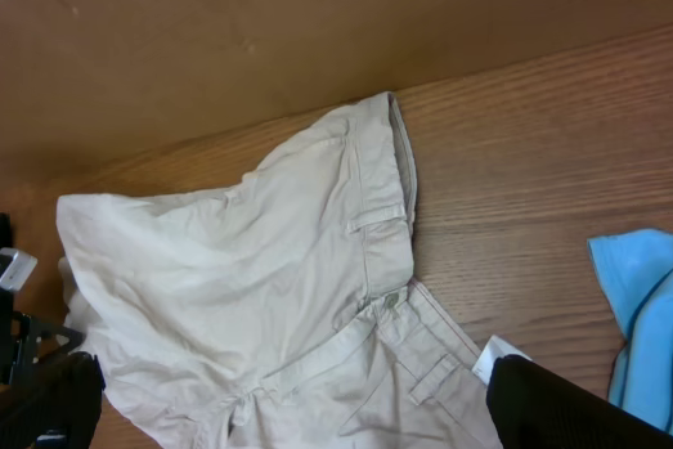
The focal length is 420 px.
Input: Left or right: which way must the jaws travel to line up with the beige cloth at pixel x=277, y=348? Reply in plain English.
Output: Easy: left.
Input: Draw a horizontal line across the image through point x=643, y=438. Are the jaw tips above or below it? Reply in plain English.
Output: In the image, the jaw tips are above point x=643, y=438.
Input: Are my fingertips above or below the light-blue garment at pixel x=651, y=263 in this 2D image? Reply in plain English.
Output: The fingertips appear below the light-blue garment at pixel x=651, y=263 in the 2D image.
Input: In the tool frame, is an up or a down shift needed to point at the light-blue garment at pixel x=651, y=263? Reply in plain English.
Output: It's down.
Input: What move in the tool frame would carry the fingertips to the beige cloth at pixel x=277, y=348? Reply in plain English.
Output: Shift 0.8 inches left, 9.2 inches down and 10.8 inches forward.
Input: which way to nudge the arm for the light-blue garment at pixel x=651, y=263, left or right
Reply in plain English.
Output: Right!
